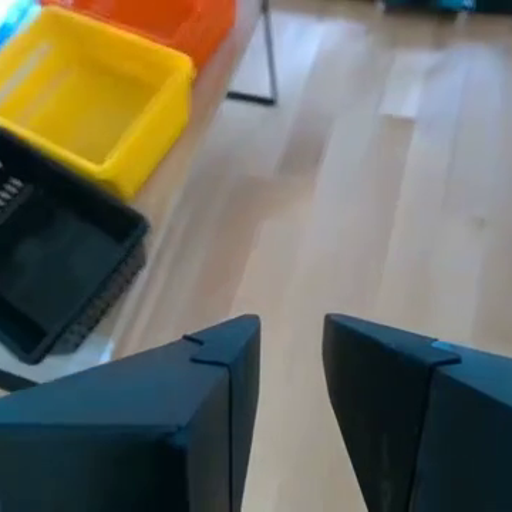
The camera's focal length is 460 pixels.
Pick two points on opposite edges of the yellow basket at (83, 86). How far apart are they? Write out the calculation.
True size ~ 15.8 cm
Opposite edges: (8, 42), (174, 139)
Apparent size = sqrt((174 - 8)**2 + (139 - 42)**2) = 192 px
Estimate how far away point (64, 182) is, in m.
0.340
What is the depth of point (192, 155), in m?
0.389
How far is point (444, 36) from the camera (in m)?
0.606
